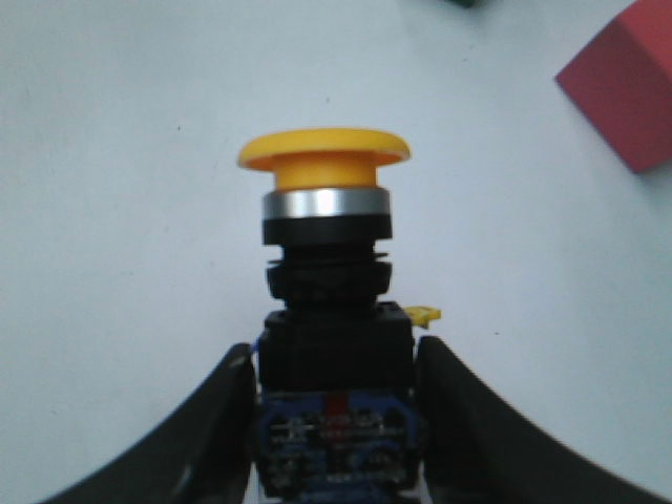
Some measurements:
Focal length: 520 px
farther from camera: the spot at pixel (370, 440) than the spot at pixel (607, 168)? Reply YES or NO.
NO
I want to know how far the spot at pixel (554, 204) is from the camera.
about 24.5cm
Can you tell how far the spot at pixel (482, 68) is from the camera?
about 25.3cm
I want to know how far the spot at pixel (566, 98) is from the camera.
about 25.2cm
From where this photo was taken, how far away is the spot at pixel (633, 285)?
about 24.1cm
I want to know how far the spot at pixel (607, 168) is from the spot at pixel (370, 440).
about 20.8cm
